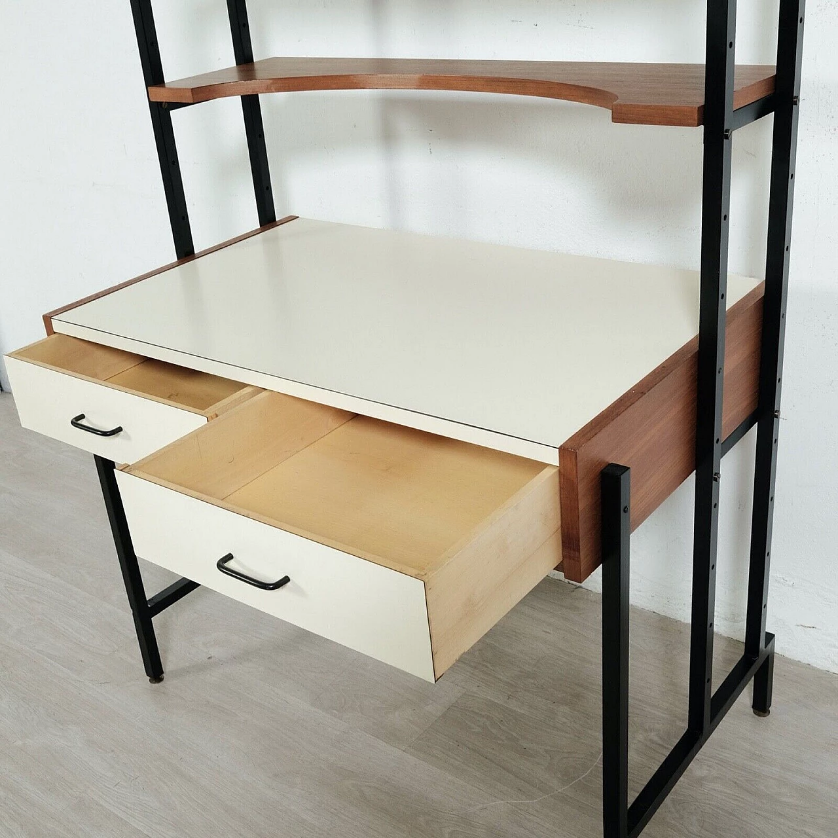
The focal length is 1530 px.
The Euclidean distance from the wooden side panel @ 652,435 to the white drawer front @ 277,555 measures 0.58 metres.
Relative to the camera, the wooden side panel @ 652,435 sits at a depth of 2.22 metres.
